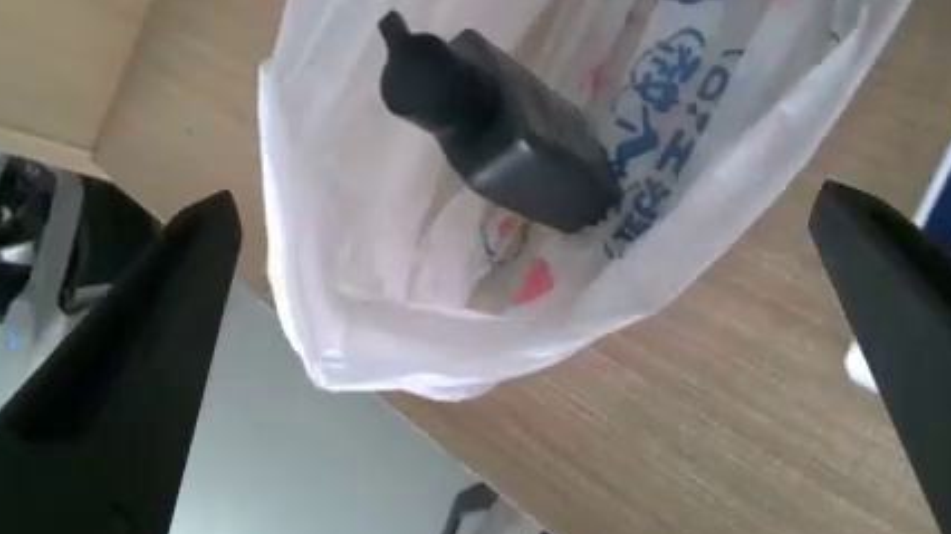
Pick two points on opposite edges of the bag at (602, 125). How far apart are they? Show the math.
True size ≈ 21.1 cm
Edge pixels: (260, 125), (833, 125)
Size in the image = 833 - 260 = 573 px
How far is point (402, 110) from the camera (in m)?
0.255
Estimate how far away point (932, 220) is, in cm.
22.3
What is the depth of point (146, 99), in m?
0.584
